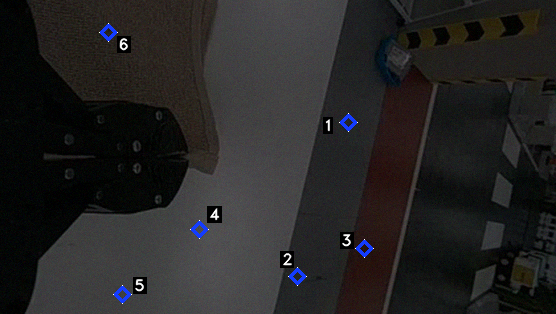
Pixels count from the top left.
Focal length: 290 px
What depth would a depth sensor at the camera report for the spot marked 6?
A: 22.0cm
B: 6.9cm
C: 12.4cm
A: 22.0cm
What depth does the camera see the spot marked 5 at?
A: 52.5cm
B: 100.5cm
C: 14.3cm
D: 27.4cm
D: 27.4cm
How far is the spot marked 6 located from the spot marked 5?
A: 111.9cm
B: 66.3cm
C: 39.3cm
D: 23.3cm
D: 23.3cm
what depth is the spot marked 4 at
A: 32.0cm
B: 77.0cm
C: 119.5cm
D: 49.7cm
A: 32.0cm
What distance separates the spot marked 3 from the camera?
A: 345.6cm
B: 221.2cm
B: 221.2cm
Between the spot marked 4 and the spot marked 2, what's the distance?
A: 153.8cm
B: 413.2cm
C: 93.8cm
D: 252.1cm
A: 153.8cm
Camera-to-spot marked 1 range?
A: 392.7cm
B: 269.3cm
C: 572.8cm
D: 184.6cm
D: 184.6cm
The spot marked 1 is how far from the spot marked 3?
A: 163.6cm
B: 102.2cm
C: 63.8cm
B: 102.2cm
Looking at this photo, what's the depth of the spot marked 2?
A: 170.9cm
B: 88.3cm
A: 170.9cm
